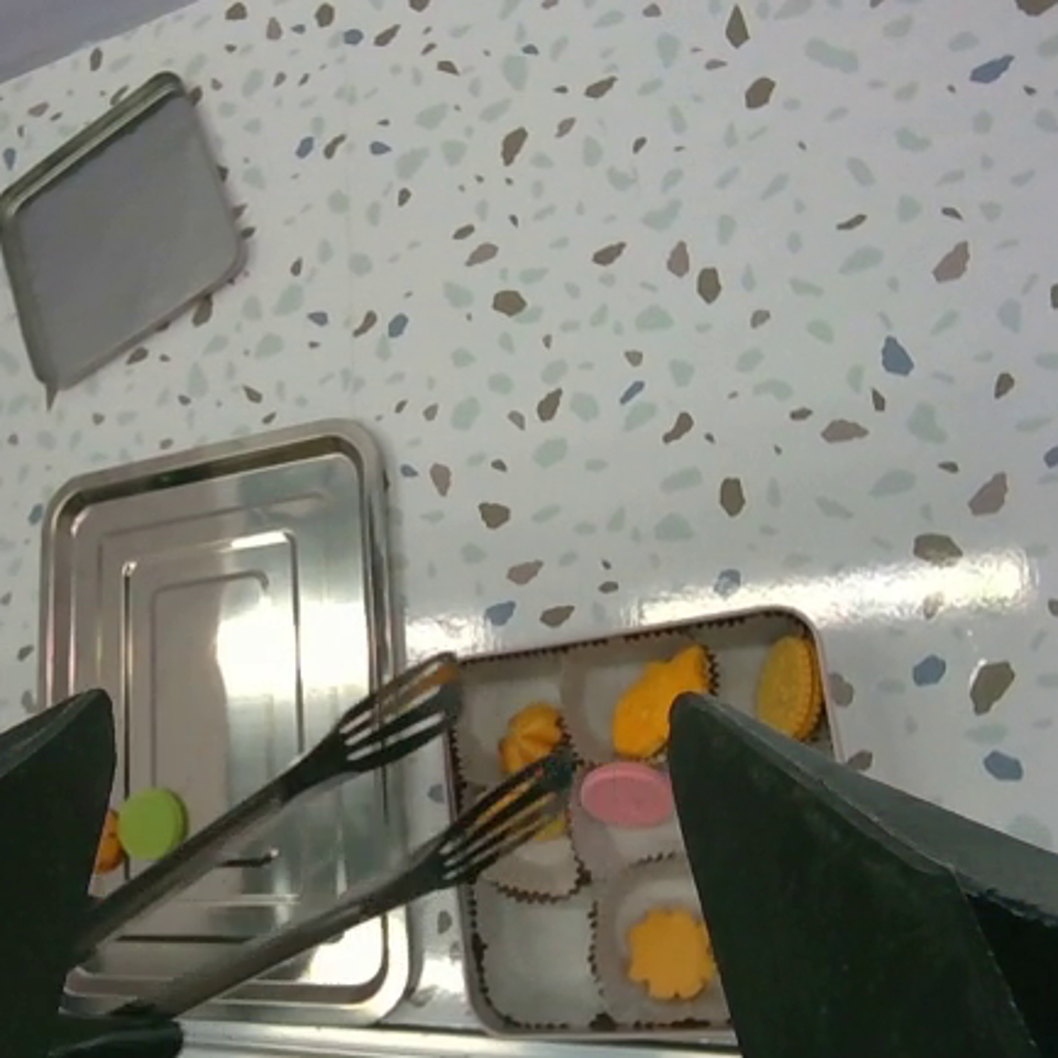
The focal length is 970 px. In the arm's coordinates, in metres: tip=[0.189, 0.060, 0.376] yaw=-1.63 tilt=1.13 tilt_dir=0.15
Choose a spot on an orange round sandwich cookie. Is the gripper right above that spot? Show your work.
Orange round sandwich cookie: pixel (788, 702)
Where the gripper would land: (695, 779)
Gap right in the picture ≈ 0.047 m
Gap up in the picture ≈ 0.032 m
Picture right, in the arm's axes = (cos(yaw), sin(yaw)) = (cos(-1.63), sin(-1.63)) = (-0.059, -0.998)
Picture up, in the arm's axes = (-sin(yaw), cos(yaw)) = (0.998, -0.059)
Move = gap right × picture right + gap up × picture up = 0.047 × (-0.059, -0.998) + 0.032 × (0.998, -0.059) = (0.029, -0.049) m
Target = tip + move = (0.189, 0.060) + (0.029, -0.049) = (0.218, 0.011) m
Length of the move = √(0.029² + (-0.049)²) = 0.057 m
Lined up (within 0.02 m)? 0.057 ≥ 0.02, so no
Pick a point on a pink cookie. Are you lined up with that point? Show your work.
Pink cookie: pixel (626, 792)
Where the gripper would land: (695, 779)
Gap right in the picture ≈ -0.027 m
Gap up in the picture ≈ -0.008 m
Picture right, in the arm's axes = (cos(yaw), sin(yaw)) = (cos(-1.63), sin(-1.63)) = (-0.059, -0.998)
Picture up, in the arm's axes = (-sin(yaw), cos(yaw)) = (0.998, -0.059)
Move = gap right × picture right + gap up × picture up = -0.027 × (-0.059, -0.998) + (-0.008) × (0.998, -0.059) = (-0.006, 0.027) m
Target = tip + move = (0.189, 0.060) + (-0.006, 0.027) = (0.183, 0.087) m
Length of the move = √((-0.006)² + 0.027²) = 0.028 m
Lined up (within 0.02 m)? 0.028 ≥ 0.02, so no
